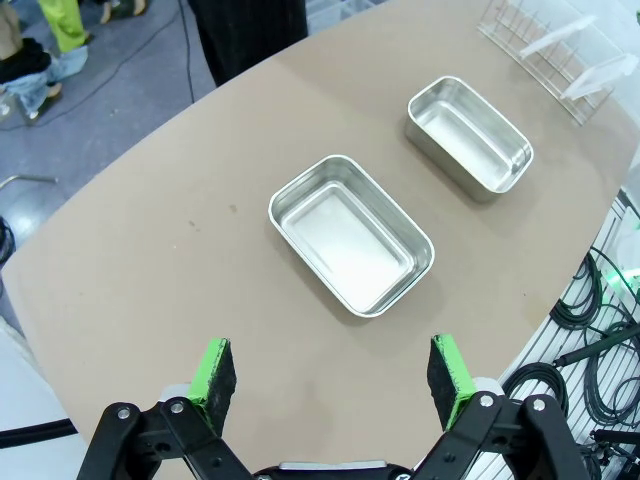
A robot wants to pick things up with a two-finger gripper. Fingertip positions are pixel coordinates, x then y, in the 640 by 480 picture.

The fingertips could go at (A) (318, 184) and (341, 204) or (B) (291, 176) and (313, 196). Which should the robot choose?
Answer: B

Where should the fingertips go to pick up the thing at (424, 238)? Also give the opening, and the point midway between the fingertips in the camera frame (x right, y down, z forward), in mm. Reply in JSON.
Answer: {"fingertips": [[371, 223], [391, 192]], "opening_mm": 52, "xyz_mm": [78, -48, 452]}

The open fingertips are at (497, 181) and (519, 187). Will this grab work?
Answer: No

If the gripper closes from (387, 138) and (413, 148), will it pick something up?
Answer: No

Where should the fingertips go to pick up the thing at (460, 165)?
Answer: [[500, 174], [517, 194]]

